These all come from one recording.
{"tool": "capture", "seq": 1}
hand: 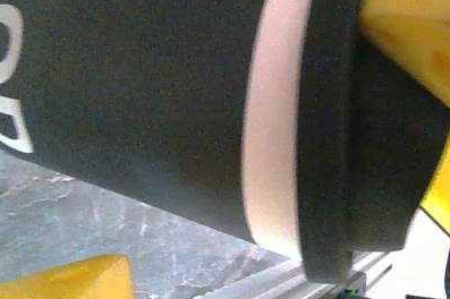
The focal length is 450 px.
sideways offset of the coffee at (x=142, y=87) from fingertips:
3 cm left
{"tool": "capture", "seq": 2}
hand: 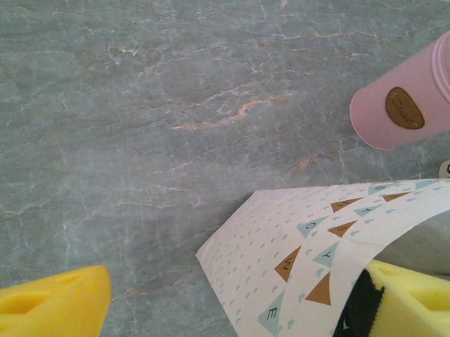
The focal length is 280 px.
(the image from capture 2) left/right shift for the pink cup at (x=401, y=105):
21 cm right
